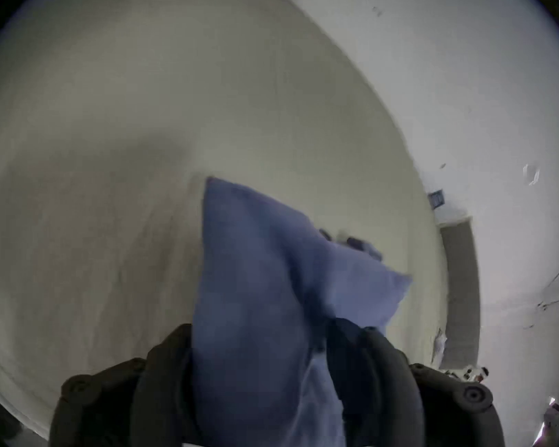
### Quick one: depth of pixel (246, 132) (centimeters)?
16.3

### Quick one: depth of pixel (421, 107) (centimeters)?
72.3

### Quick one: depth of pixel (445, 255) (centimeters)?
109.1

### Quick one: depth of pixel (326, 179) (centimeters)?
23.0

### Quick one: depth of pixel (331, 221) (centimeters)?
21.8

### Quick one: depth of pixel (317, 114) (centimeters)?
25.9

